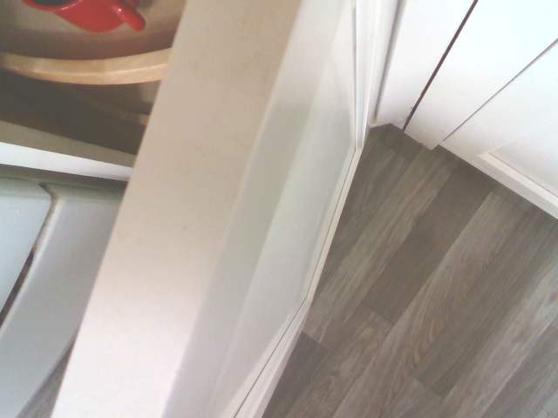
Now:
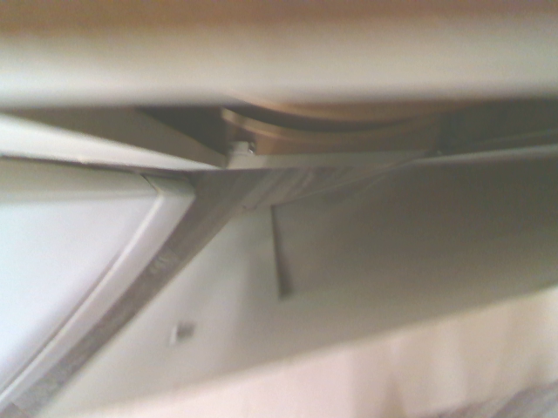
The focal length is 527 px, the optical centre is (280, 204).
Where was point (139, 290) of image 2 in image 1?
hidden
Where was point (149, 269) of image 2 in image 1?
hidden
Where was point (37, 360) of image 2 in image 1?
out of view
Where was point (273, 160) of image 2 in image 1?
hidden
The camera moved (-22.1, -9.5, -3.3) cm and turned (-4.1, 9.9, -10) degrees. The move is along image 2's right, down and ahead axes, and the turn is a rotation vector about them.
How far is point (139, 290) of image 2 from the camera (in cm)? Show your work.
Same point in image 1: hidden, so can't triangulate
Depth by eye ≈ 91.9 cm
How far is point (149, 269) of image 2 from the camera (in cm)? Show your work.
Same point in image 1: hidden, so can't triangulate
Depth by eye ≈ 91.7 cm
